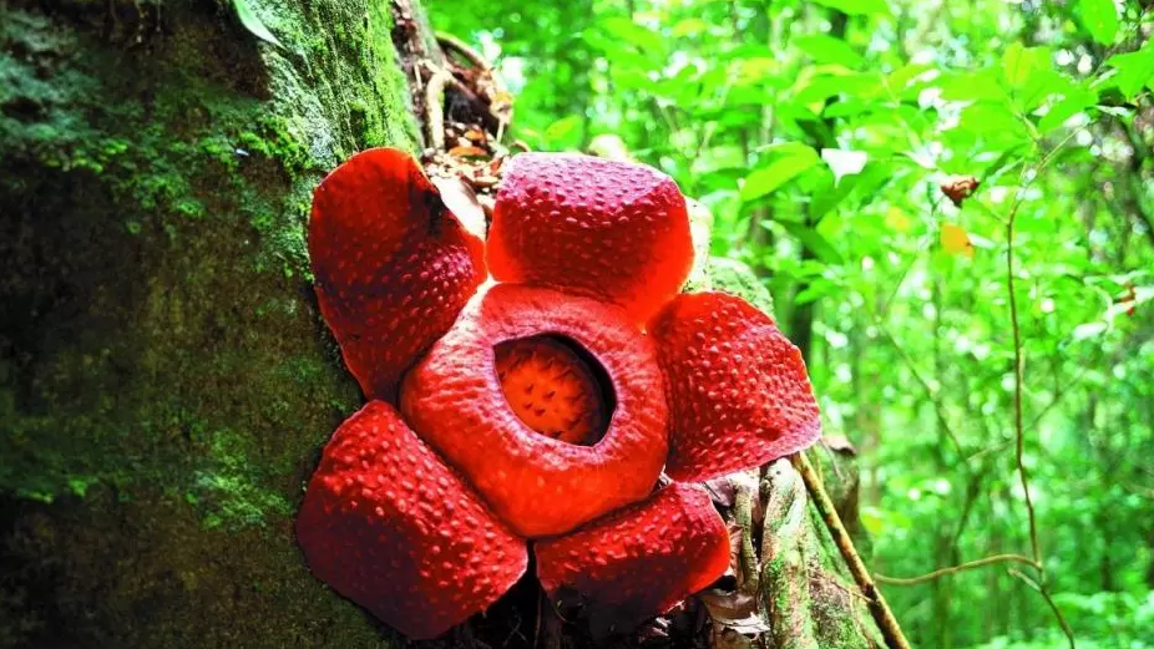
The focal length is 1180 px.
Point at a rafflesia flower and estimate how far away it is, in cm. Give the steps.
Pixel: (532, 393)
Edges: (322, 312), (799, 449)
Apparent span = sqrt((799 - 322)^2 + (449 - 312)^2) = 496 px
True span ≈ 42.6 cm
Depth = focal length * true span / apparent span = 1180 * 42.6 / 496 = 101.3 cm
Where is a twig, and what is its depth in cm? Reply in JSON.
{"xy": [1022, 470], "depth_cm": 151.8}
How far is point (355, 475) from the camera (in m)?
0.936
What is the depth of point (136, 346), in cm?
88.2
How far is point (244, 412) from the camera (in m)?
0.940
